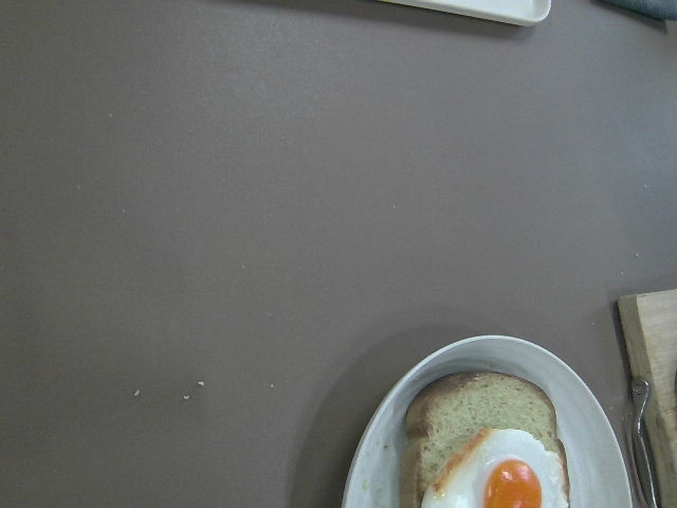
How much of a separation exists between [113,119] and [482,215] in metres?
0.234

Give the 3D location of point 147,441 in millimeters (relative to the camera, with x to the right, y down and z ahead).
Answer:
(-86, 83, 220)

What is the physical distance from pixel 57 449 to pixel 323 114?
0.718 ft

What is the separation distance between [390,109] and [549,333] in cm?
18.9

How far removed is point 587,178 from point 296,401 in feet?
0.982

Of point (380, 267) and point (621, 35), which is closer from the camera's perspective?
point (380, 267)

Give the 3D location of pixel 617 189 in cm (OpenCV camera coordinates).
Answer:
(23.4, -5.6, 41.3)

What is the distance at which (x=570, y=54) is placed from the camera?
0.424 m

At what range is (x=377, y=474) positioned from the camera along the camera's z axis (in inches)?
10.17

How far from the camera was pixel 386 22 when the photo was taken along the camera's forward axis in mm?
336

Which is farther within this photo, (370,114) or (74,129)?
(370,114)

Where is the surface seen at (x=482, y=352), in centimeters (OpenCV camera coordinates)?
(8.4, 5.6, 28.9)

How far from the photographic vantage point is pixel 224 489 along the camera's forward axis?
0.230 meters

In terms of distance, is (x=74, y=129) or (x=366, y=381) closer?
(x=74, y=129)

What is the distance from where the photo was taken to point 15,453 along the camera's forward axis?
0.198 meters

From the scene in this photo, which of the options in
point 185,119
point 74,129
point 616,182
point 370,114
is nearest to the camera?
point 74,129

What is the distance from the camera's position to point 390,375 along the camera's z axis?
281 mm

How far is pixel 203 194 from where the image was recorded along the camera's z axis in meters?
0.255

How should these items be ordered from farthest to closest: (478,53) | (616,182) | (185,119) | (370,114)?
1. (616,182)
2. (478,53)
3. (370,114)
4. (185,119)

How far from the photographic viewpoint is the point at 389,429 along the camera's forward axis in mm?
264

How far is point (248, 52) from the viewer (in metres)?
0.284

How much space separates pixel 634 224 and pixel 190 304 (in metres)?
0.368

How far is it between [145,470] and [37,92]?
18.0 cm
